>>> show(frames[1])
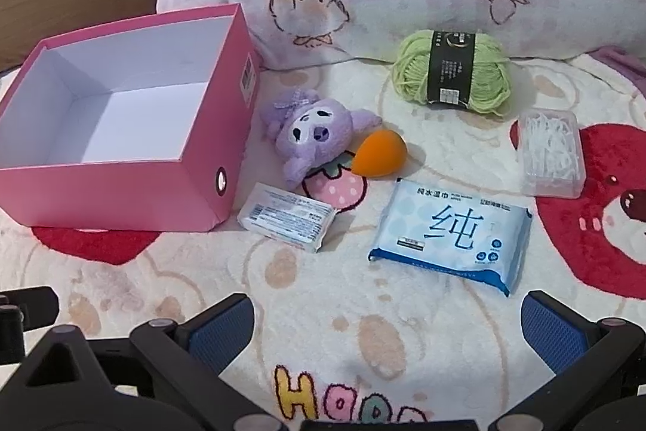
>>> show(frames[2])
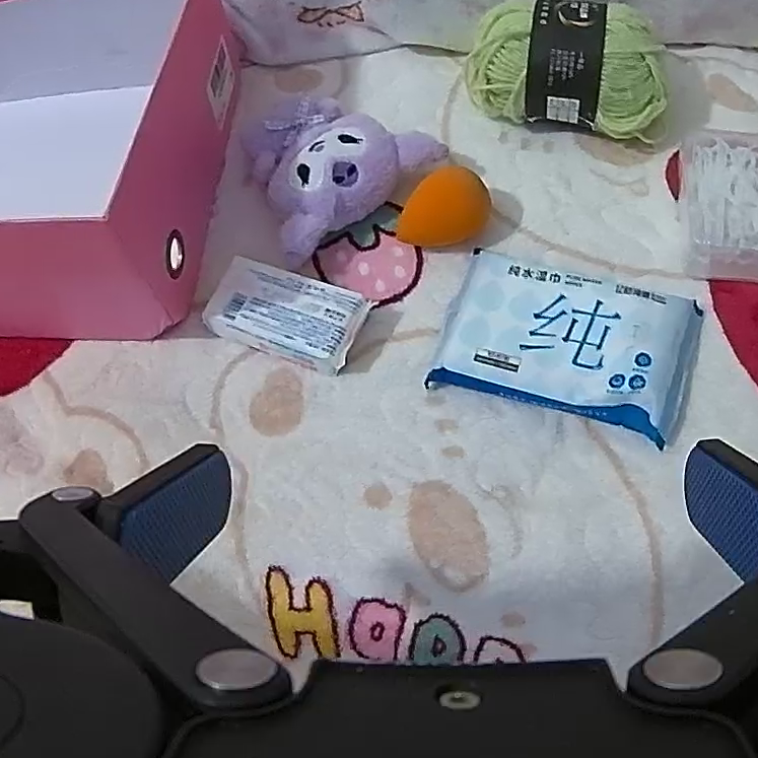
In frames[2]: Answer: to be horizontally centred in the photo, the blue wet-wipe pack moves left.
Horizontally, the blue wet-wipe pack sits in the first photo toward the right.
